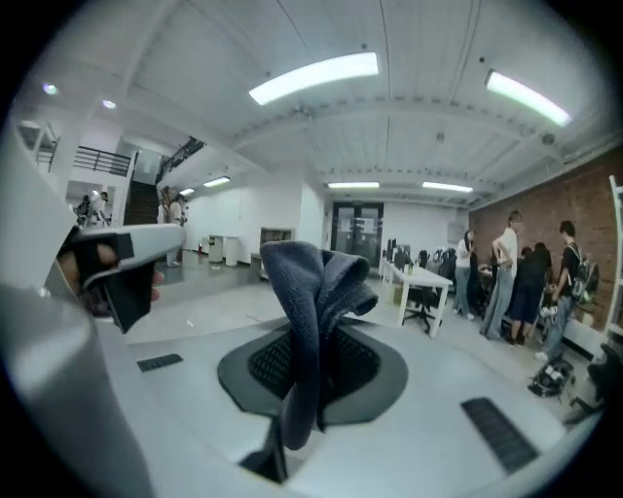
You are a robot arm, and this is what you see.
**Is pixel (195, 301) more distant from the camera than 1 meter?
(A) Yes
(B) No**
(A)

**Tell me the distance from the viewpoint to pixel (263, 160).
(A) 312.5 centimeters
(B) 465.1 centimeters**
(A)

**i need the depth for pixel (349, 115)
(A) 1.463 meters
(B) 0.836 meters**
(A)

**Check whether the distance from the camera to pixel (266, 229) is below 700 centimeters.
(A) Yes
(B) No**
(A)

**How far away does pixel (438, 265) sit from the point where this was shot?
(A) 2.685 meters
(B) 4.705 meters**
(A)

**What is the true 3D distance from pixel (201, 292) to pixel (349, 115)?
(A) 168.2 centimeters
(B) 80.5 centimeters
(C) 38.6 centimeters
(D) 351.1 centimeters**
(D)

